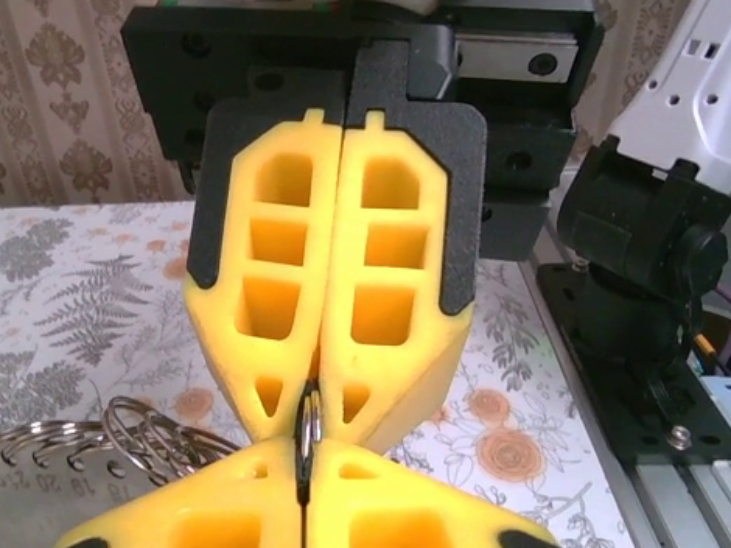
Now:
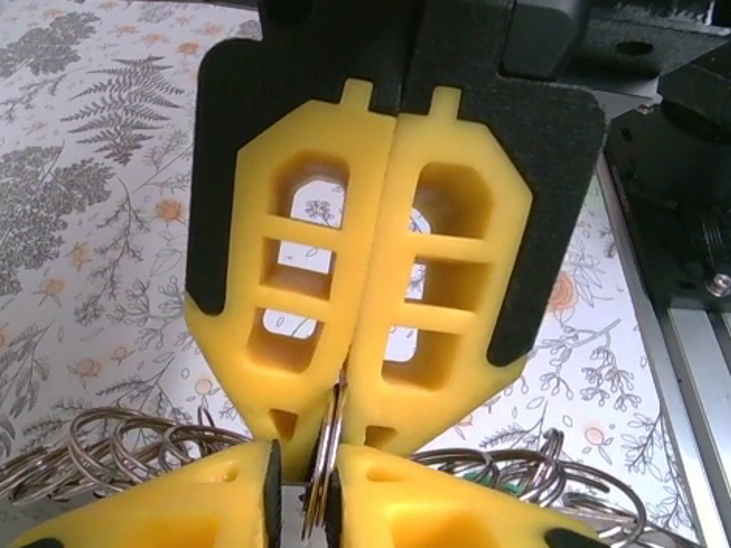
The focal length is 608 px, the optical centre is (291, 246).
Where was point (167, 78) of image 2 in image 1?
[136, 276]
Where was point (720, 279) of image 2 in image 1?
[678, 431]
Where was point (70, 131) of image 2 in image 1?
[43, 335]
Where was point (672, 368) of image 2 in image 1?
[653, 530]
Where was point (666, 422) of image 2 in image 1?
out of view
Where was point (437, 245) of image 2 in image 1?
moved
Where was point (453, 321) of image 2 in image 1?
moved
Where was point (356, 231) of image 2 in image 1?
moved
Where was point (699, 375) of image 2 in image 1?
[679, 536]
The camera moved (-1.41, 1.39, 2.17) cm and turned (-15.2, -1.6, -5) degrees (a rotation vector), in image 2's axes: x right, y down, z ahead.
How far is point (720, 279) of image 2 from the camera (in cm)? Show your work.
Match in image 1: (678, 431)
Lens distortion: small
Without the rotation = (678, 431) rotated by (15.2, 1.6, 5) degrees = (672, 298)
Shift in x = 672 − 720 = -48 px
Pixels from centre = 672 − 291 = 381 px
Depth = (focal length × move right − pixels from centre × move ahead) ÷ shift = (608 × (-1.41) − 381 × 2.17) ÷ (-48) = (-857.28 − 826.77) ÷ (-48) = -1684.05 ÷ (-48) = 35.1 cm
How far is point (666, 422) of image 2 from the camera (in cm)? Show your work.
Match in image 1: out of view, so can't triangulate
Depth ≈ 30.6 cm
